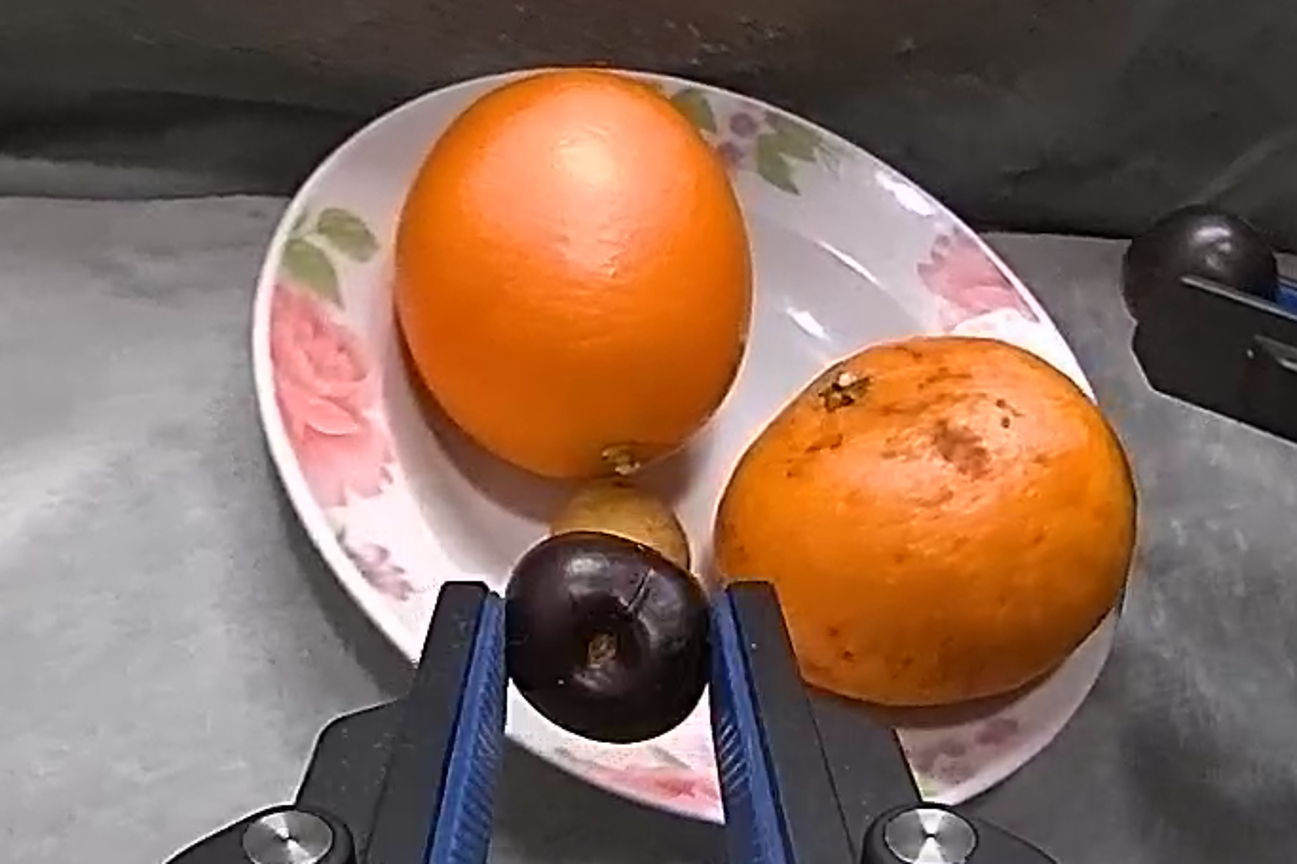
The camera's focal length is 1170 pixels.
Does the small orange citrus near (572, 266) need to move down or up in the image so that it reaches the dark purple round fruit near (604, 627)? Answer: Down
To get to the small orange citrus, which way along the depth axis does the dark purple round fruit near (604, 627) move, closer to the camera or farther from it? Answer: Farther
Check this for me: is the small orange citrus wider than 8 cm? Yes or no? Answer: No
